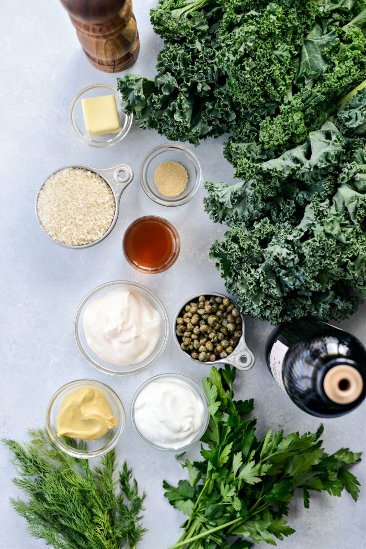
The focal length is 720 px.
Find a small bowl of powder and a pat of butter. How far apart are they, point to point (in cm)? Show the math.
Small bowl of powder: at (171, 175), depth ~ 69.4 cm
Pat of butter: at (101, 115), depth ~ 67.7 cm
Offset in the image plane ~ 8.5 cm
Depth offset = 69.4 - 67.7 = 1.7 cm
Distance = sqrt(offset in the image plane**2 + depth offset**2) = sqrt(8.5**2 + 1.7**2) = 8.7 cm
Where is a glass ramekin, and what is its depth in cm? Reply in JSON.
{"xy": [91, 353], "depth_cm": 70.3}
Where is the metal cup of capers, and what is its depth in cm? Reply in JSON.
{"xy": [209, 327], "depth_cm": 67.0}
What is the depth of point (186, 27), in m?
0.61
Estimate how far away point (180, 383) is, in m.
0.69
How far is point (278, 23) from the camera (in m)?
0.58
